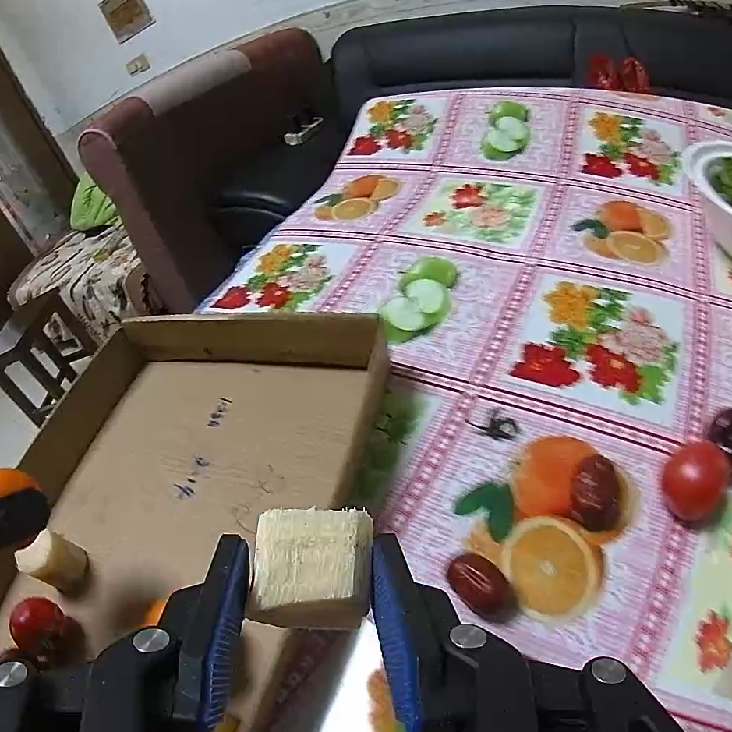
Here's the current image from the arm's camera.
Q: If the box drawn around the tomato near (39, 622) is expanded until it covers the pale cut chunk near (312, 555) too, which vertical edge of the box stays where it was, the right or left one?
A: left
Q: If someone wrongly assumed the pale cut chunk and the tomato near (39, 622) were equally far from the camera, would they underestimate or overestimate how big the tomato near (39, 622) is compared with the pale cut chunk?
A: underestimate
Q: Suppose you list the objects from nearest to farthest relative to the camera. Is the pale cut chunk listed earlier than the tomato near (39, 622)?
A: yes
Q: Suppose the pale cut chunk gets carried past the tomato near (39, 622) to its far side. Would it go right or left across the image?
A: left
